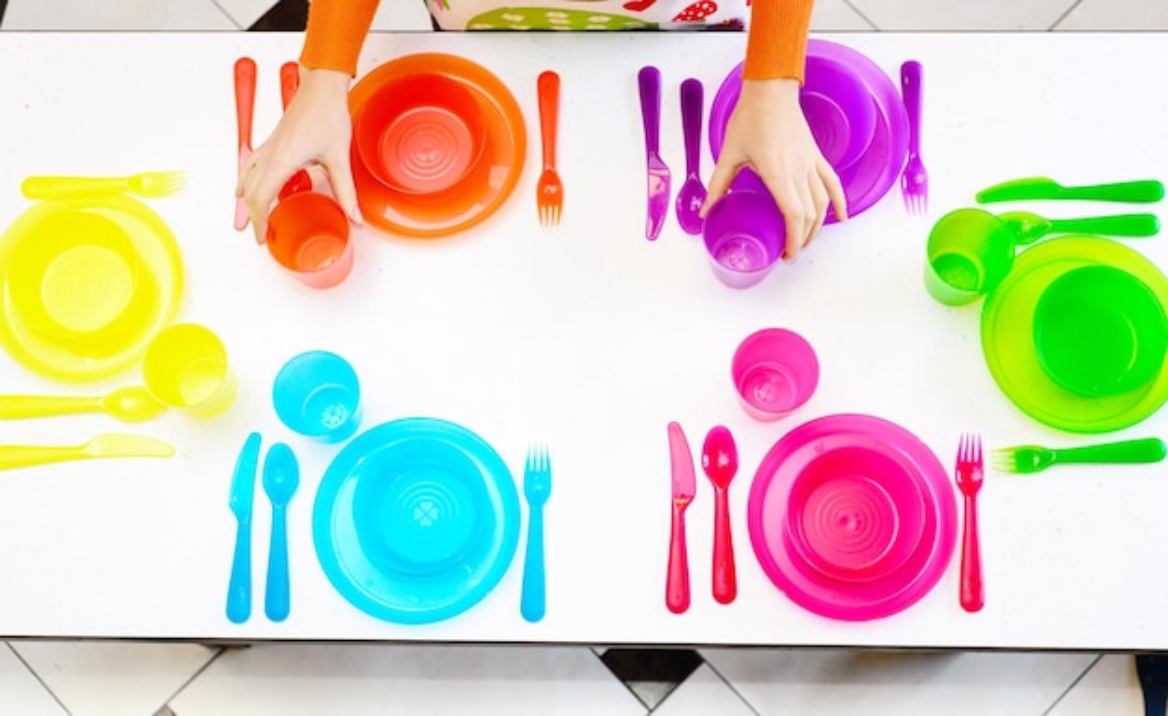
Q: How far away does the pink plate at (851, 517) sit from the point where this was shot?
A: Its depth is about 136.1 cm.
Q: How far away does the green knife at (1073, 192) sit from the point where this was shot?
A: Its depth is about 141.0 cm.
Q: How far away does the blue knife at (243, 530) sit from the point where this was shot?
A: Its depth is about 135.3 cm.
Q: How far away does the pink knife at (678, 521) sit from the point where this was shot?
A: Its depth is about 134.9 cm.
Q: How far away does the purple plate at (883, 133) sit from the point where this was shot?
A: Its depth is about 143.0 cm.
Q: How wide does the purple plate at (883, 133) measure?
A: Probably around 19.6 cm.
